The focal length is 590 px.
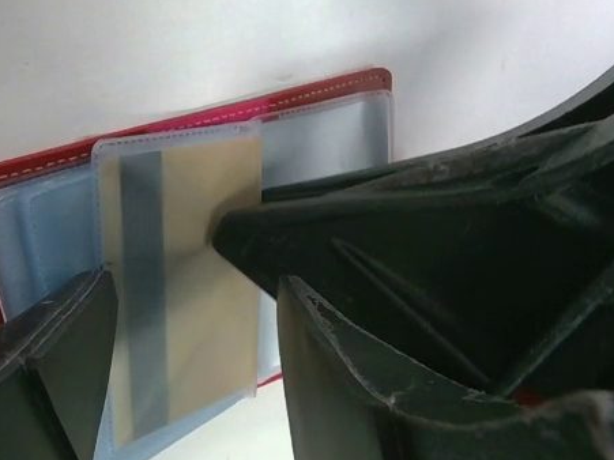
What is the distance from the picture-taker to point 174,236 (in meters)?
0.16

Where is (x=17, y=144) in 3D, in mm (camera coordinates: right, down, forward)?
(-68, -20, 130)

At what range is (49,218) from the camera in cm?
13.7

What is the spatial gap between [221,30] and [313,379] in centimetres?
10.7

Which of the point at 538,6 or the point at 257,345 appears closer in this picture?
the point at 257,345

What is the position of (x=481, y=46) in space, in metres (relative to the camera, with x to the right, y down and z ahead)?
(0.071, -0.077, 0.259)

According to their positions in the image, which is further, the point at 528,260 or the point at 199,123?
the point at 199,123

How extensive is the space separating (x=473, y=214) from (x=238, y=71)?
77 mm

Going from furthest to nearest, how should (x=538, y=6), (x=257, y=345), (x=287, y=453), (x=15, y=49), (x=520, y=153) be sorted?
(x=538, y=6), (x=287, y=453), (x=257, y=345), (x=520, y=153), (x=15, y=49)

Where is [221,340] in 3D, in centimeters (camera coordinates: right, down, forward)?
(-2.8, 3.6, 19.0)

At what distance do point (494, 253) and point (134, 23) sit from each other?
104mm

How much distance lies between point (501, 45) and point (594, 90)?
4.58 inches

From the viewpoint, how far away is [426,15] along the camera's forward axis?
0.23 meters

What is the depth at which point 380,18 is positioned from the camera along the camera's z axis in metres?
0.21

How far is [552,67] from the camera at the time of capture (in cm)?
31.1

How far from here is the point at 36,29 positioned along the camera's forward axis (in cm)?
12.6

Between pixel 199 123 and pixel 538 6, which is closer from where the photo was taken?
pixel 199 123

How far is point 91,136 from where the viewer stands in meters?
0.14

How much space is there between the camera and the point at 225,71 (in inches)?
6.61

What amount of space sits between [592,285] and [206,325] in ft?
0.34

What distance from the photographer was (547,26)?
295 mm

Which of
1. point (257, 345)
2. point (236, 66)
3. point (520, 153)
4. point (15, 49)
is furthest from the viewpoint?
point (257, 345)
